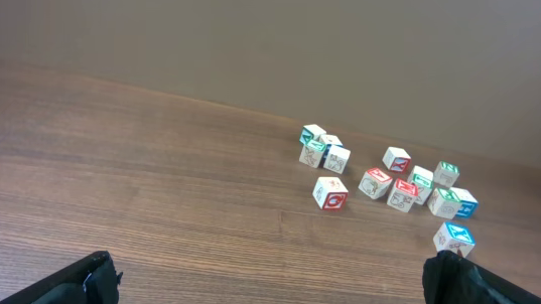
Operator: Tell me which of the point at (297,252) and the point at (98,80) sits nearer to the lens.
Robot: point at (297,252)
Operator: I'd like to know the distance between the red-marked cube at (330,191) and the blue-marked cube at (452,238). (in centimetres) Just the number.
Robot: 15.1
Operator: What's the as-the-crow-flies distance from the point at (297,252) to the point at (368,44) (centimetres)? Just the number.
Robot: 40.4
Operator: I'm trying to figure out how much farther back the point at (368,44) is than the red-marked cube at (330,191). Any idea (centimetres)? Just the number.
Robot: 17.2
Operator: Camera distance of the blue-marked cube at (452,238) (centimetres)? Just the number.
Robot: 37.7
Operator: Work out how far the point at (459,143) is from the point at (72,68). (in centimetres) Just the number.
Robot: 77.6
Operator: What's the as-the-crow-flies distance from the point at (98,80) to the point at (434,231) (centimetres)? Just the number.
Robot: 60.1
